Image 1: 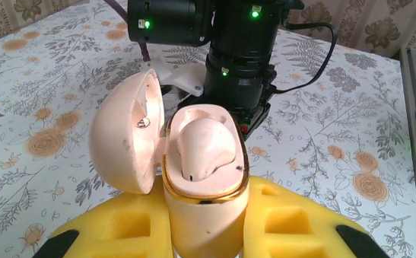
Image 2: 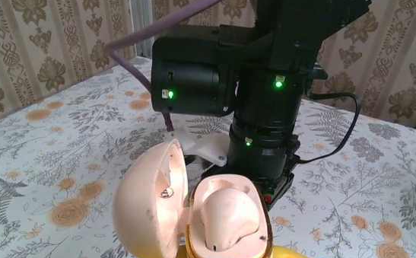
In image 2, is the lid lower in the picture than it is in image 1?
Yes

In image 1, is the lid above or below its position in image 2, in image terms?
Above

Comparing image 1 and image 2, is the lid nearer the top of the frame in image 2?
No

